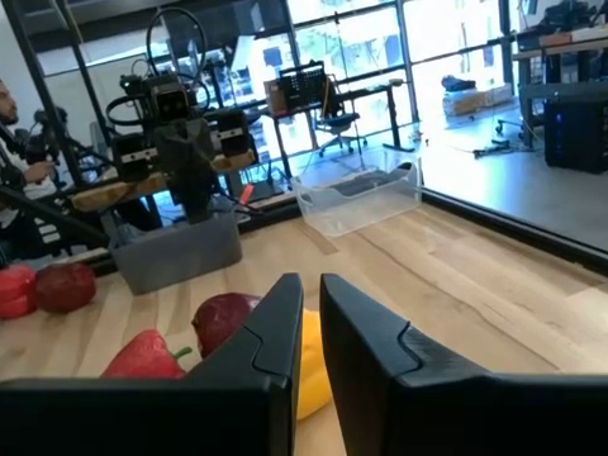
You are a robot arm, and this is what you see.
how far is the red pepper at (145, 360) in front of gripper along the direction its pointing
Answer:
Around 0.189 m
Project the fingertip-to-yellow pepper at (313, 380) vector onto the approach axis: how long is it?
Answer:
Around 0.156 m
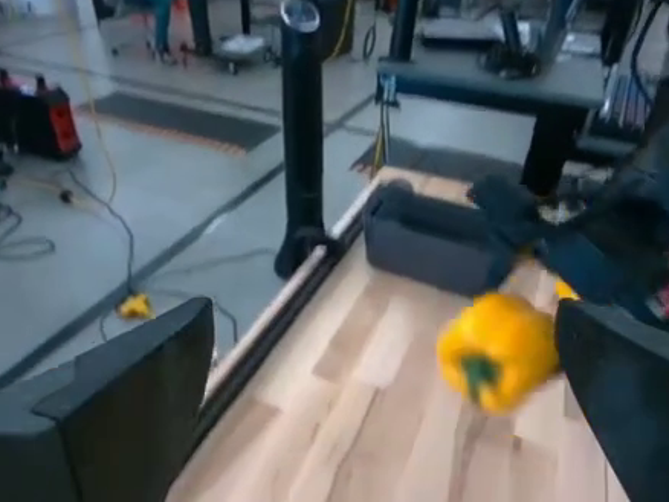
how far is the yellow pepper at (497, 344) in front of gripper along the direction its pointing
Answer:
Around 0.193 m
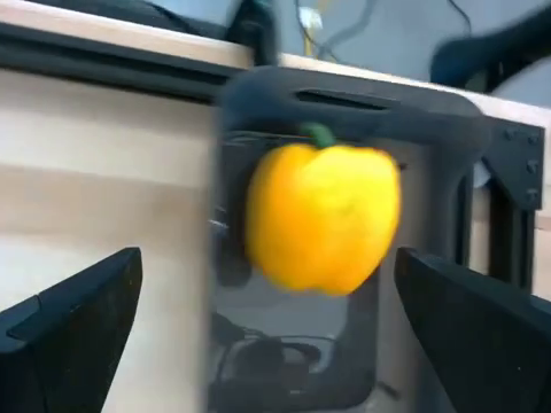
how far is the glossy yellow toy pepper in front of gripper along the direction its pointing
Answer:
Around 0.062 m
